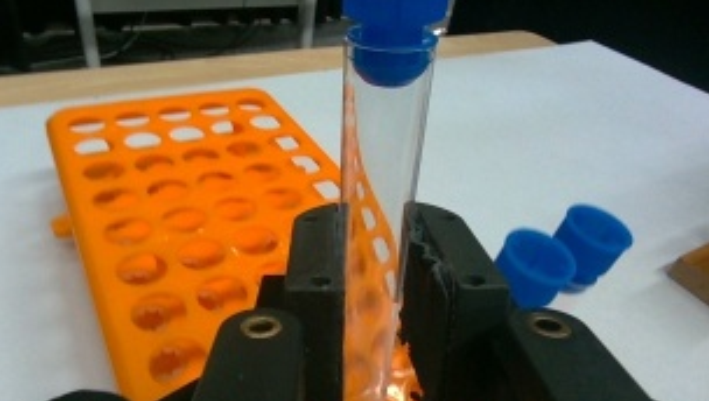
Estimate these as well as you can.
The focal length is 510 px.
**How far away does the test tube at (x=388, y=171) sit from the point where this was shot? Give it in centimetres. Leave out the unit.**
7.2

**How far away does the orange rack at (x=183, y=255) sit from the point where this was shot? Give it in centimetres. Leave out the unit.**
19.3

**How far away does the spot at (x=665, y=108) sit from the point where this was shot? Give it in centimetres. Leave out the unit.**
53.3

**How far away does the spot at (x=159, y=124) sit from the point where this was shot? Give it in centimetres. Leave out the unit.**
26.4

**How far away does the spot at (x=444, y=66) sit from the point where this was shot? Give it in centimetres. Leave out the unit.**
53.2

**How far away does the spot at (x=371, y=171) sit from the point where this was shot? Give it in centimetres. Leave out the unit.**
7.2

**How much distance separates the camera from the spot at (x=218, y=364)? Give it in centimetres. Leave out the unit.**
6.3

